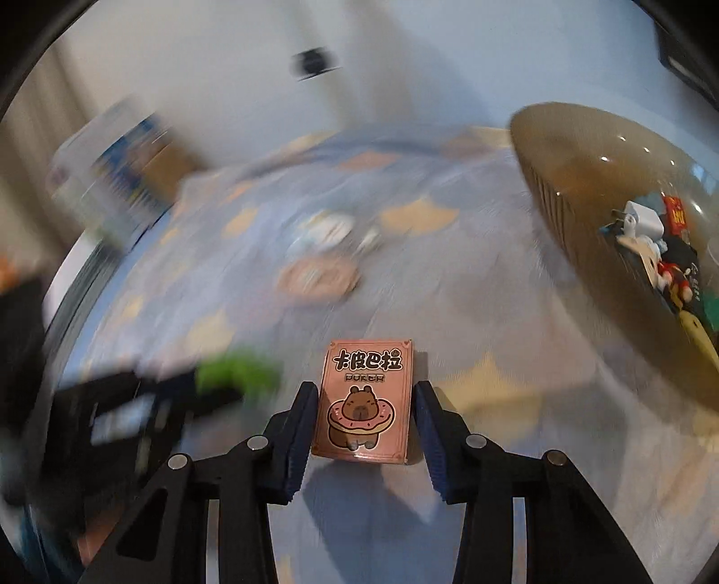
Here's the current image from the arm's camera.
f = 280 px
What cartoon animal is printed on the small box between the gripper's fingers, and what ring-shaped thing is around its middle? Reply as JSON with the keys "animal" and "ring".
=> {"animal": "capybara", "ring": "pink donut"}
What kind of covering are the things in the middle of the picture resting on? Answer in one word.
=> Cloth
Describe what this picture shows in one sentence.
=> A black two-fingered gripper is positioned around a small pink card box with a cartoon animal on it, on a patterned cloth with a large bowl of small items at the right and blurry objects in the background.
Distance of the pink poker card box at <366, 399> from the lens?
=> approximately 0.111m
How much distance separates the camera from the spot at pixel <291, 398>?
=> approximately 0.145m
